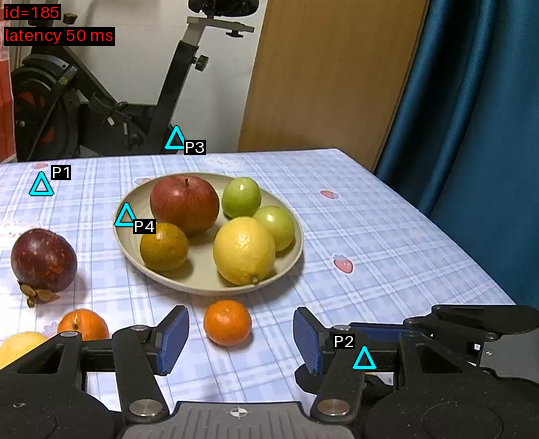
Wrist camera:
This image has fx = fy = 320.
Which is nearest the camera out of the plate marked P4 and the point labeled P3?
The plate marked P4.
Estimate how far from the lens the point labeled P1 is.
About 34.7 cm.
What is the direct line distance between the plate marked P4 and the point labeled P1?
About 16.5 cm.
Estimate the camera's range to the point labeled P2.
About 8.2 cm.
